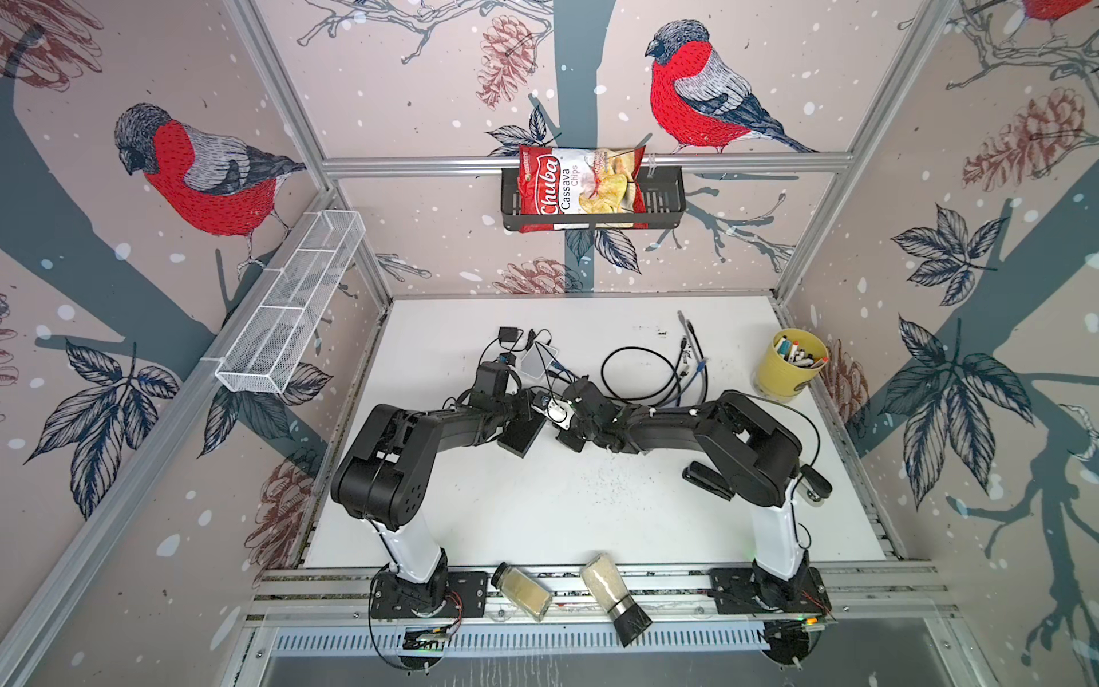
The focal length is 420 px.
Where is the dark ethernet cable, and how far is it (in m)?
(690, 323), 1.176 m
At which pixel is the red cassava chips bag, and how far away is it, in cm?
(561, 189), 91.3 cm
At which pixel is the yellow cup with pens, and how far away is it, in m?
(793, 358), 0.939 m
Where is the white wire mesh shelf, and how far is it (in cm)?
(283, 320), 77.1 cm
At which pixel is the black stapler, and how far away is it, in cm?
(703, 476), 85.6 cm
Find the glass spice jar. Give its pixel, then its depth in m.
(531, 596), 0.708 m
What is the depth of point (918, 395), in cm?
79.5
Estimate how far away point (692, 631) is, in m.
0.71
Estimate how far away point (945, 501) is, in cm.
74.5
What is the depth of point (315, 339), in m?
0.96
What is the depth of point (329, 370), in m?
1.01
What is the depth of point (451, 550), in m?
0.80
